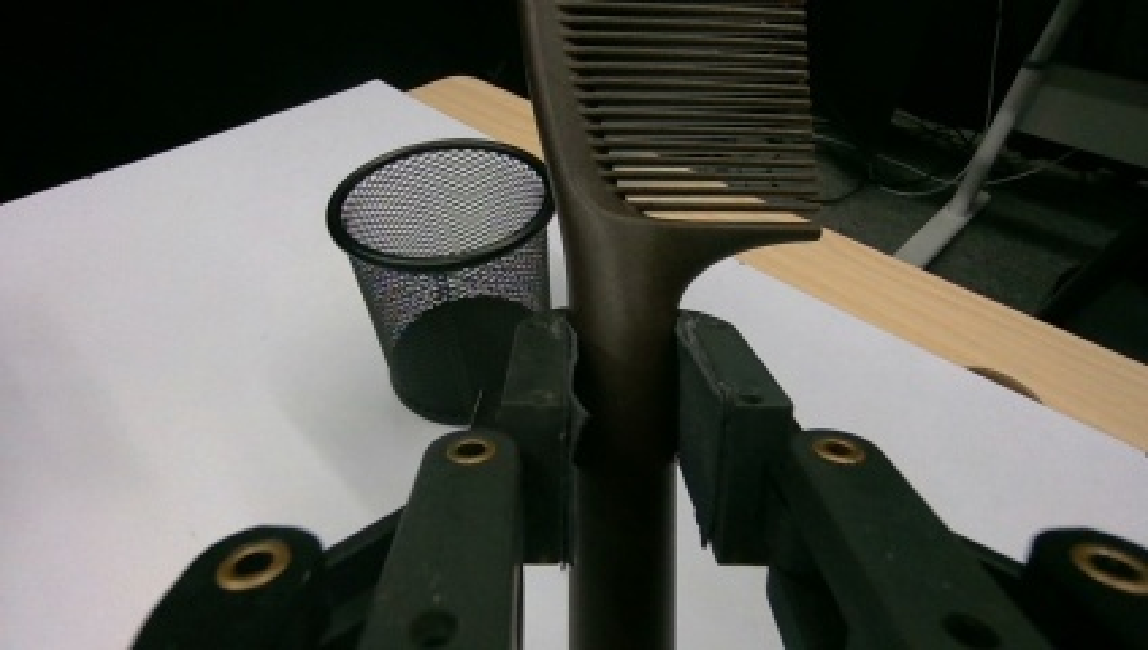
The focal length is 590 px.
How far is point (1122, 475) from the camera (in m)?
0.25
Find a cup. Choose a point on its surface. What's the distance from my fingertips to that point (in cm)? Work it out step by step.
Where the fingertips would meet: at (619, 358), depth ≈ 11.2 cm
Cup: at (442, 272), depth ≈ 20.4 cm
Ahead = object depth - fingertip depth = 20.4 - 11.2 = 9.2 cm
Right of the fingertips ≈ -5.4 cm
Down from the fingertips ≈ -2.4 cm
Straight-line distance = sqrt(ahead^2 + right^2 + down^2) = sqrt(9.2^2 + (-5.4)^2 + (-2.4)^2) = 10.9 cm
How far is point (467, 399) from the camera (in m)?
0.26
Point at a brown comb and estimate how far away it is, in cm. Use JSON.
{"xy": [624, 231], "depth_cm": 9.2}
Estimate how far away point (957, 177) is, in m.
1.59
